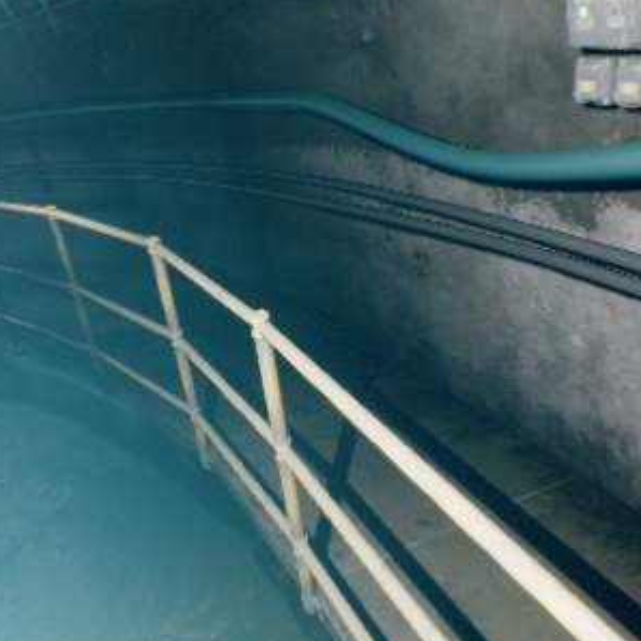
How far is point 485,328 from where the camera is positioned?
11.7 feet

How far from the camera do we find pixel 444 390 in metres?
4.09

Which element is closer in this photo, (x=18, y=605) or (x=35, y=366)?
(x=18, y=605)

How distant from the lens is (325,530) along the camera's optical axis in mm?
3103

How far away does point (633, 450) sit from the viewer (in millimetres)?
2933

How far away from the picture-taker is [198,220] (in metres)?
5.59

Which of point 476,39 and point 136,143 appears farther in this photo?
point 136,143

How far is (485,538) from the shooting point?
1263mm

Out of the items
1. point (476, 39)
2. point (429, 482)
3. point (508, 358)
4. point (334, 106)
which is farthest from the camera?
point (334, 106)

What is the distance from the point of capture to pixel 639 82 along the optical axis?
2.25 m

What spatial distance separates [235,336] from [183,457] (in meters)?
0.97

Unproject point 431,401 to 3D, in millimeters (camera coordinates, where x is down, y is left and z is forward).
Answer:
(473, -617, 3999)

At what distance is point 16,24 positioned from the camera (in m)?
5.47

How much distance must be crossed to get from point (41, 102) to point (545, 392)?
5.00 m

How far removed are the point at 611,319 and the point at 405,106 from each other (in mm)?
1469

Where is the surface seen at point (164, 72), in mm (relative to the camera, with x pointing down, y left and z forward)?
(-1803, 1162, 5062)

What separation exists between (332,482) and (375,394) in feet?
2.79

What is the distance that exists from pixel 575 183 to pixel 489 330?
1.10 meters

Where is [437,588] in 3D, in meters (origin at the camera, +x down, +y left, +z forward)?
(1.07, -0.46, 2.73)

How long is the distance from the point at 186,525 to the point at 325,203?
232 cm

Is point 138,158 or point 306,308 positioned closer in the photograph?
point 306,308

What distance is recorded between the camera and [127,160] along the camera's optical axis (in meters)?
5.89

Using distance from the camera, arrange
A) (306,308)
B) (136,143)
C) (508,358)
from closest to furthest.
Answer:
(508,358) → (306,308) → (136,143)
